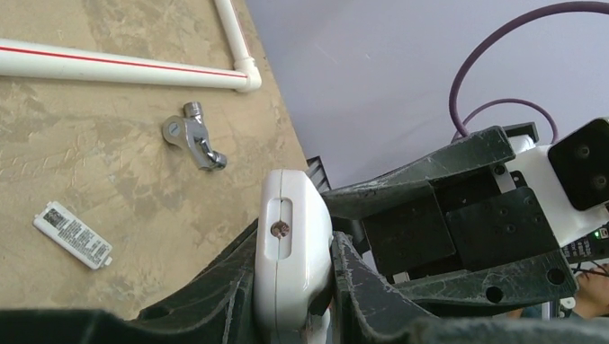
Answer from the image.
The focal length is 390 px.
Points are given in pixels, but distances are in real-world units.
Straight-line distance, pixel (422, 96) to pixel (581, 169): 53 centimeters.
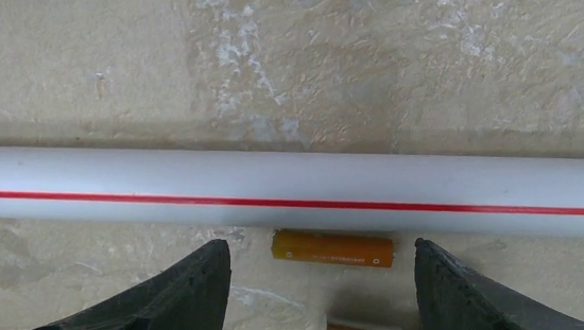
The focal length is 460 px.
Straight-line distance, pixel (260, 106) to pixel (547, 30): 10 centimeters.
